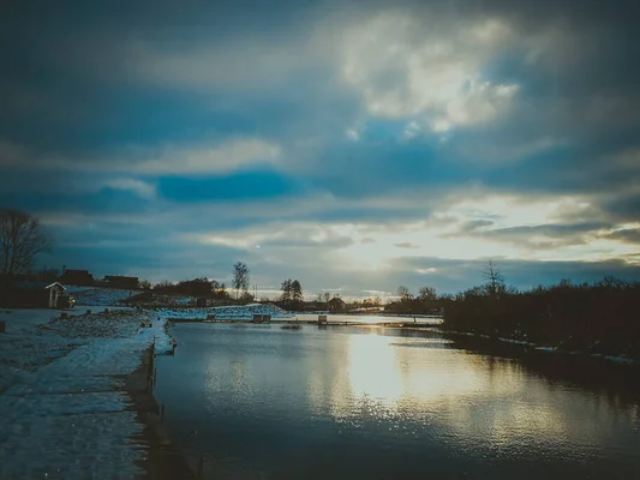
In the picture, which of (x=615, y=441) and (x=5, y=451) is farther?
(x=615, y=441)

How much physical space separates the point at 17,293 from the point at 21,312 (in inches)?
705

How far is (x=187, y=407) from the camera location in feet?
55.2

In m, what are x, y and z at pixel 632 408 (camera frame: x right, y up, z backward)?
(12.60, -6.81, -20.01)

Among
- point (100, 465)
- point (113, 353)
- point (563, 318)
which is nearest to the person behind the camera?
point (100, 465)

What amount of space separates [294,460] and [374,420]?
16.5 ft

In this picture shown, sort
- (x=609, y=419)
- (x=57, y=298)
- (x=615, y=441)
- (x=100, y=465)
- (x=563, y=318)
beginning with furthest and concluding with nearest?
(x=57, y=298)
(x=563, y=318)
(x=609, y=419)
(x=615, y=441)
(x=100, y=465)

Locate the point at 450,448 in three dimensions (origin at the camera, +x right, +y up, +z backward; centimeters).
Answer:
(350, -557, -1337)

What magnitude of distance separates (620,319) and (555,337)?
10.9 metres

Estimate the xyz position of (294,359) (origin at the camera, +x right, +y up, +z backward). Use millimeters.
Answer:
(-1604, -7666, -32294)

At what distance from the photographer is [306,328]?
78315 millimetres

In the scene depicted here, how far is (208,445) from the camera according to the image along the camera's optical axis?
492 inches

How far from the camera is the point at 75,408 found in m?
14.0

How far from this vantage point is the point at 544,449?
13.6 metres

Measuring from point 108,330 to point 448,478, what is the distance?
119 ft

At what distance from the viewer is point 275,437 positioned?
540 inches

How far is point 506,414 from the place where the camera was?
58.5ft

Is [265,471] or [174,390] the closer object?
[265,471]

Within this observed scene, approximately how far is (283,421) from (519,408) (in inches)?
372

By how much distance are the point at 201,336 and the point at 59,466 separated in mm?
40363

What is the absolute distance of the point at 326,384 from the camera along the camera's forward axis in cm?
2275

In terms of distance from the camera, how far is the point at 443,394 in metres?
21.7

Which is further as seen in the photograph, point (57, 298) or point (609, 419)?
point (57, 298)
